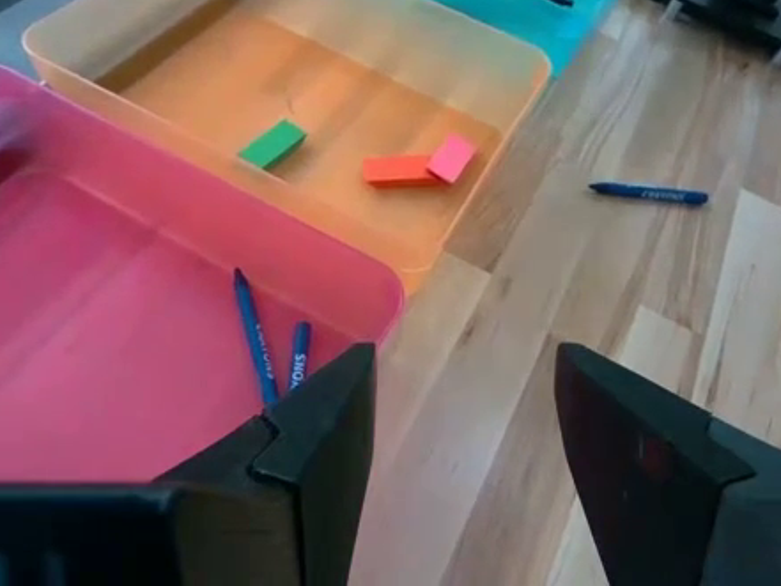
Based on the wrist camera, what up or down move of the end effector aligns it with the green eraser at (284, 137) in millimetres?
12 mm up.
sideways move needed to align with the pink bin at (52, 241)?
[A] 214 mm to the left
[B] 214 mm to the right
A
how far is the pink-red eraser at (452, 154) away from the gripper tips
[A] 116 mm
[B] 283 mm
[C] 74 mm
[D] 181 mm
B
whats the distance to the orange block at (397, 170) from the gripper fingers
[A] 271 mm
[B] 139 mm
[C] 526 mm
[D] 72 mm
A
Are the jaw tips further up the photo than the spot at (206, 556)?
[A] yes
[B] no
A
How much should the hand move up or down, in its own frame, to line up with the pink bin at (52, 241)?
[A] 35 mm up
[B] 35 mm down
B
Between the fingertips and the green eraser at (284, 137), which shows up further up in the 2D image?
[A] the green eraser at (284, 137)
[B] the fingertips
A
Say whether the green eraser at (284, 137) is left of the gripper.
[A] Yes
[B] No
A
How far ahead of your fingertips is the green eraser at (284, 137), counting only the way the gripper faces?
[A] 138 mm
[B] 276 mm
B
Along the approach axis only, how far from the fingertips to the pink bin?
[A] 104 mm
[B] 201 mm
B
